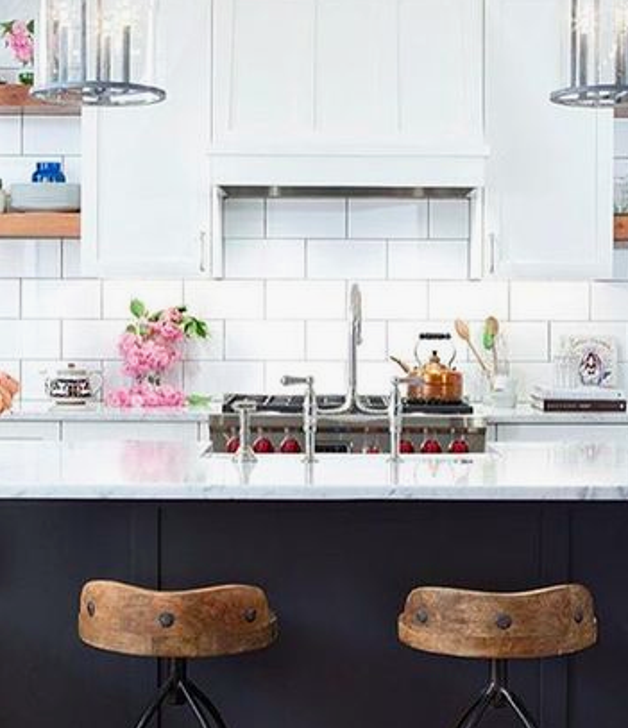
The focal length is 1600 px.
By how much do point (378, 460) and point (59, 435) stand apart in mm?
2043

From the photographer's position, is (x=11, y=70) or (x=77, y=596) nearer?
(x=77, y=596)

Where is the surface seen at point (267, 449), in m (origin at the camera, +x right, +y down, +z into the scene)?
(-0.16, 0.29, 5.40)

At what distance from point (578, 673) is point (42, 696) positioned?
1.26m

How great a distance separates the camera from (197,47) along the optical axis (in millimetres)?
6006

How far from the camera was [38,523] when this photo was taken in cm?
372

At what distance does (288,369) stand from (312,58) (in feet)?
3.99

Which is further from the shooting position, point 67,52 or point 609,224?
point 609,224

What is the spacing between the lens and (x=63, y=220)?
6.03m

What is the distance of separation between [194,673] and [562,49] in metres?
1.67

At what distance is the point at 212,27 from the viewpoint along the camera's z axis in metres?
6.00

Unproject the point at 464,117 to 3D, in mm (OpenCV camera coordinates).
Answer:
(560, -919, 5966)

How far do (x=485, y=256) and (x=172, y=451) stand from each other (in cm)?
213

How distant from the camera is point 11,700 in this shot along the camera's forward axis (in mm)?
3729

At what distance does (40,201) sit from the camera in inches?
239

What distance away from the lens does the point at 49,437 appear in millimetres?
5819

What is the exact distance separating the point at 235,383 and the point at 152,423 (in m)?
0.63

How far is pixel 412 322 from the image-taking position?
20.8 feet

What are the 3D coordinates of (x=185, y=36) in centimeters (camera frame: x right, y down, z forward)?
(-48, -122, 601)

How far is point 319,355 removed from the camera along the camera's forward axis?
6.33 metres

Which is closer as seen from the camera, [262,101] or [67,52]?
[67,52]
